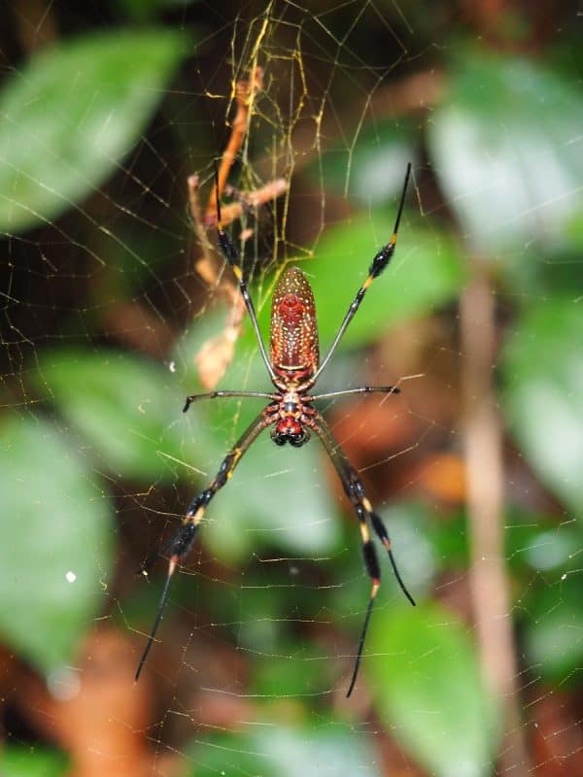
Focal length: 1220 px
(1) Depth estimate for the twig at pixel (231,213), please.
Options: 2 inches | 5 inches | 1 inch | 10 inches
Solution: 10 inches
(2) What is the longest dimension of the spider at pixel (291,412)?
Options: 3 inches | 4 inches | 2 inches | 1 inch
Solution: 4 inches
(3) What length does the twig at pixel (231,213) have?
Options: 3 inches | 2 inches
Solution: 3 inches
